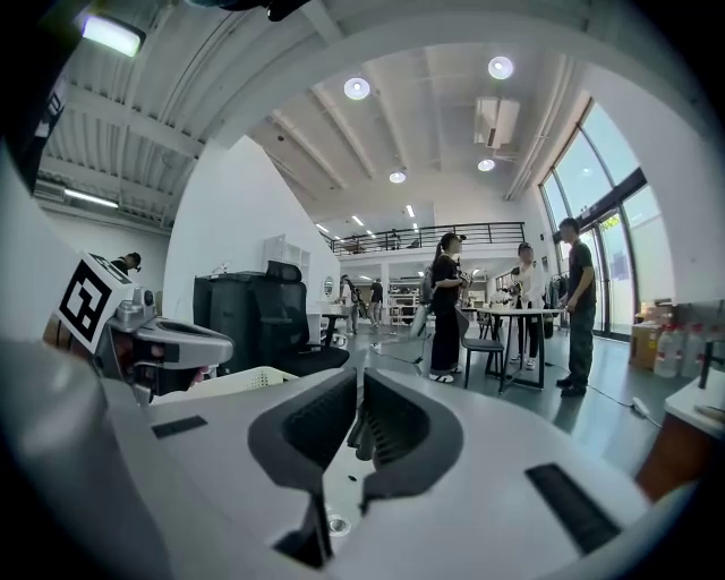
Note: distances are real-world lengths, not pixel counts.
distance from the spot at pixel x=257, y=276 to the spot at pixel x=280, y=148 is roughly 5.99 m
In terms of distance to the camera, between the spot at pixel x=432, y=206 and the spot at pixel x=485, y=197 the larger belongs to the spot at pixel x=432, y=206.
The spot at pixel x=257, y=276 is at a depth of 1.21 m.
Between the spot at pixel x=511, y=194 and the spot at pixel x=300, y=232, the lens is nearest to the spot at pixel x=300, y=232.
